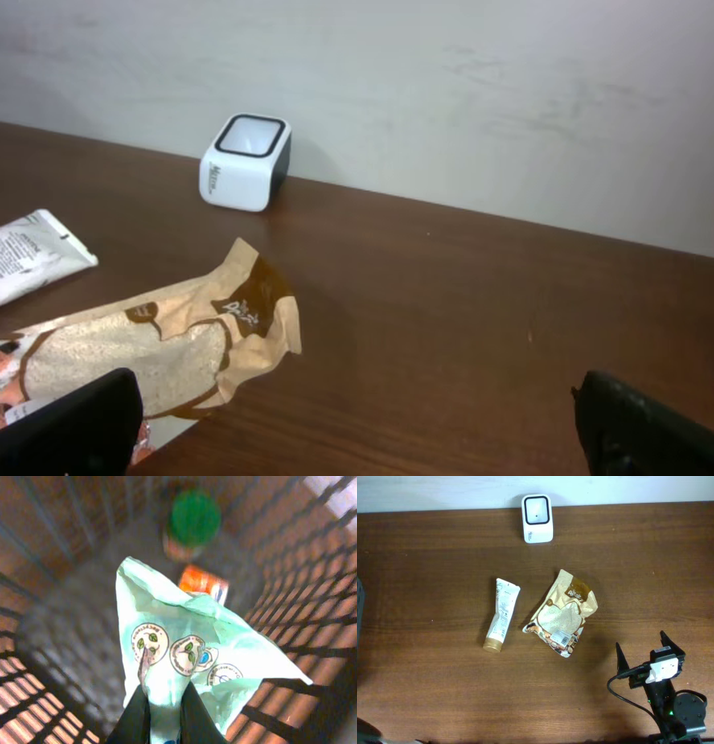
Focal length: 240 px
Question: What's the depth to the orange packet at (203, 584)? Give it in centimetres. Roughly is fine.
Answer: 37

Question: For this image, determine the depth of the grey basket at (18, 647). Give it in centimetres. Roughly is fine.
Answer: 31

Question: What's the camera depth reading for the point at (29, 649)? Give it in centimetres. Roughly is fine.
Answer: 32

Question: Depth reading at the point at (349, 570)? Give it in centimetres. Roughly is fine.
Answer: 26

